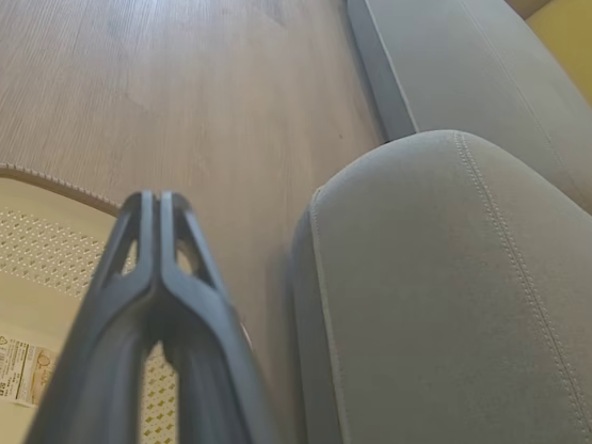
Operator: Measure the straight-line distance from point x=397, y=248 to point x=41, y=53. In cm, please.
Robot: 55
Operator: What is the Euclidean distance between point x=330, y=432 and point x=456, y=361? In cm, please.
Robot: 17
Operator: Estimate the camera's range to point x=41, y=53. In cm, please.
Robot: 69
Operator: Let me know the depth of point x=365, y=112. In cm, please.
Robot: 144
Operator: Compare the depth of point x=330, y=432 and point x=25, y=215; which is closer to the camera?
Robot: point x=25, y=215
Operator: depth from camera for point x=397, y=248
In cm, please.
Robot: 66
